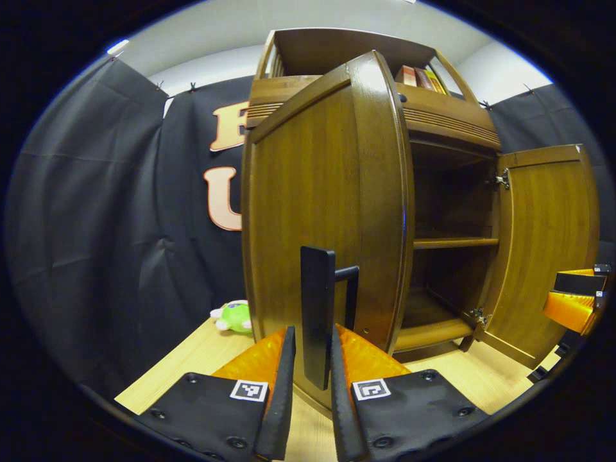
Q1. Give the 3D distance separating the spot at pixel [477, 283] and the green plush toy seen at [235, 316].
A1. 70 cm

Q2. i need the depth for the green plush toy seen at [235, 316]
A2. 55 cm

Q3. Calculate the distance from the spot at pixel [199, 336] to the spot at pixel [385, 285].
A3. 65 cm

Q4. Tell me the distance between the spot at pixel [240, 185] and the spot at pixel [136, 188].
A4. 48 cm

